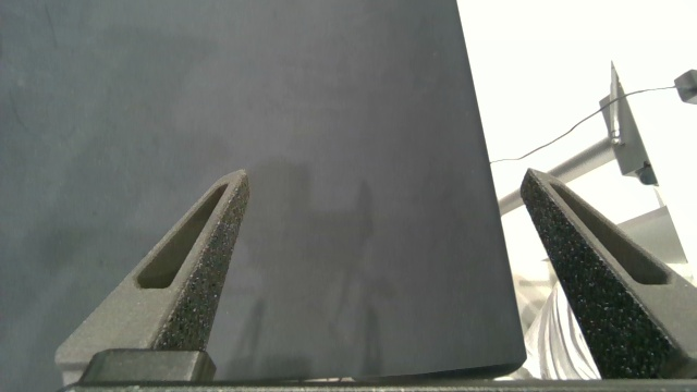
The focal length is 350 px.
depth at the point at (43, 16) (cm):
36.0
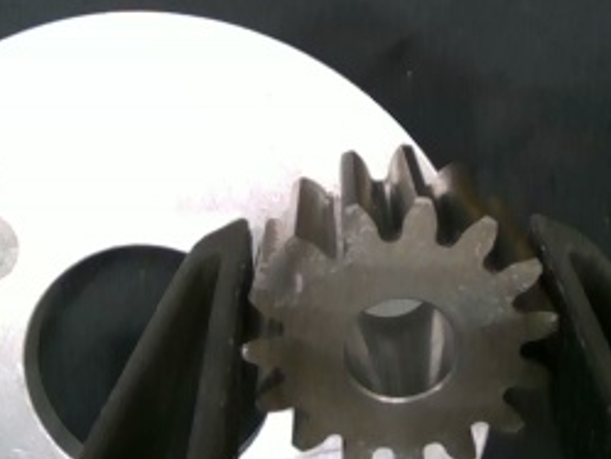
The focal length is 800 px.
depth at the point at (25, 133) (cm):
15.6
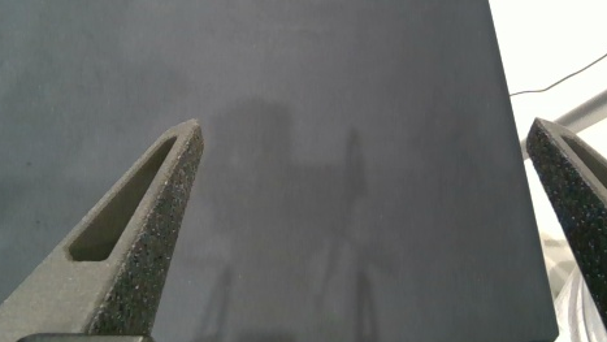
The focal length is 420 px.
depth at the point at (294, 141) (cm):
35.2
